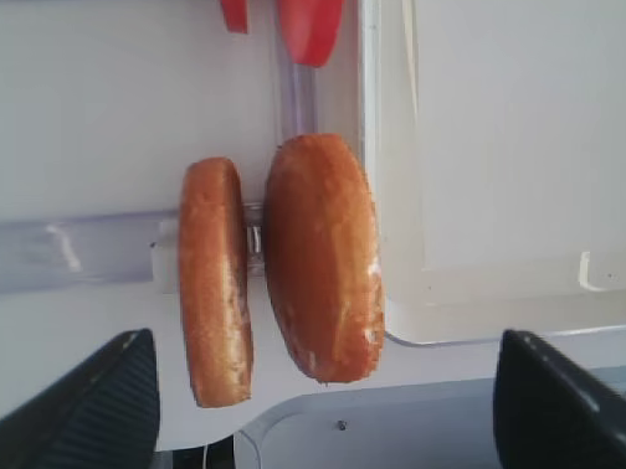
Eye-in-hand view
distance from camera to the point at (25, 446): 3 inches
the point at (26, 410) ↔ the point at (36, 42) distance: 9 inches
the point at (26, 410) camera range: 3 inches
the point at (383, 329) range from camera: 8 inches
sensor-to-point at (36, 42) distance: 10 inches
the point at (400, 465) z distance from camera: 23 inches
